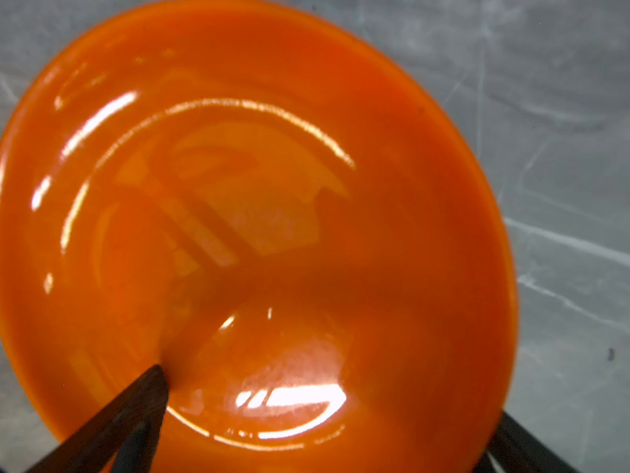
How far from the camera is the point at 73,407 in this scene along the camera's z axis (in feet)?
0.298

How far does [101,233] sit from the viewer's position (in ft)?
0.307

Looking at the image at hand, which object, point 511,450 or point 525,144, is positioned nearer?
point 511,450

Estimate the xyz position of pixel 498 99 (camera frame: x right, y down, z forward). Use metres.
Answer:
(0.058, -0.041, 0.085)

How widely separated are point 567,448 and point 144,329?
170 millimetres

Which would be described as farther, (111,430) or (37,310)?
(37,310)

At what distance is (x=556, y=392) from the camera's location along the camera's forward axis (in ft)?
0.344

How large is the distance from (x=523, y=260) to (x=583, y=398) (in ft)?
0.187

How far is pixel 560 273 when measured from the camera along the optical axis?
9.6 centimetres

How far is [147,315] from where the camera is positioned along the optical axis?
0.099 metres

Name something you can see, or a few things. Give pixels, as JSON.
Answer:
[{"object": "orange plate", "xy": [248, 229]}]

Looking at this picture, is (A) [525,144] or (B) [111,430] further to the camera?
(A) [525,144]

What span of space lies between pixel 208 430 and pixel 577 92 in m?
0.166

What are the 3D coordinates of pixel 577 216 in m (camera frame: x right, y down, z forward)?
(0.087, -0.006, 0.091)

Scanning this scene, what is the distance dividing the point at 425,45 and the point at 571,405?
0.438 feet

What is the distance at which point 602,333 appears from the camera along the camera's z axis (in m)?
0.099

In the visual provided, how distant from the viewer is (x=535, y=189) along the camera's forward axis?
0.090m

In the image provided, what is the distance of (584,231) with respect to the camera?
0.092 meters
